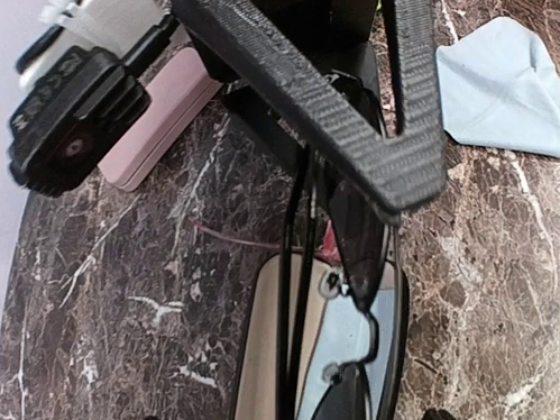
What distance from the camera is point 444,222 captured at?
0.794 feet

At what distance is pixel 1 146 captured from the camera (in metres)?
0.494

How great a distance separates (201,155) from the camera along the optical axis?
36.0cm

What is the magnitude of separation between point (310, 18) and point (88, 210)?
0.382 m

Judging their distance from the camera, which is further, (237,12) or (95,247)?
(95,247)

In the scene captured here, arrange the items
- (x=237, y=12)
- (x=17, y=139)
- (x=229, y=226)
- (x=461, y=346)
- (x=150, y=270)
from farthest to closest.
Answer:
1. (x=150, y=270)
2. (x=229, y=226)
3. (x=461, y=346)
4. (x=17, y=139)
5. (x=237, y=12)

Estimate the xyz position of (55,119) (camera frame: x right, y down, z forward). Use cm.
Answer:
(-7.0, -2.9, 10.5)

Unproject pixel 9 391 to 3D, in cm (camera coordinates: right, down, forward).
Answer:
(-37.3, 24.1, 39.6)

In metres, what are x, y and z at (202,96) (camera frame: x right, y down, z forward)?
(-0.078, -0.115, 0.372)

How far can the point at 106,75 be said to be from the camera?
107mm

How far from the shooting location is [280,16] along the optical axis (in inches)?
4.77

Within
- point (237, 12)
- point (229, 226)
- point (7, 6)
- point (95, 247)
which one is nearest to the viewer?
point (237, 12)

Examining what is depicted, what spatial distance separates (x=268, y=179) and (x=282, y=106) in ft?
0.770

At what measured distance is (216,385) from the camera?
0.898 feet

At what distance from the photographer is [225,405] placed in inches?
10.43

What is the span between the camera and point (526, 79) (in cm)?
23.0

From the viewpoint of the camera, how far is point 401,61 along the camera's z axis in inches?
3.06

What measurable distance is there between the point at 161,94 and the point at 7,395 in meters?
0.451

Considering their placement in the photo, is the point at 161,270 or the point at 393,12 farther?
the point at 161,270

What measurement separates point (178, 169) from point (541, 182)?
0.313 meters

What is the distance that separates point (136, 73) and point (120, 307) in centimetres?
28.2

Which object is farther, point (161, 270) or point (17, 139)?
point (161, 270)

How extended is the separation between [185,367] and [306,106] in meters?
0.273
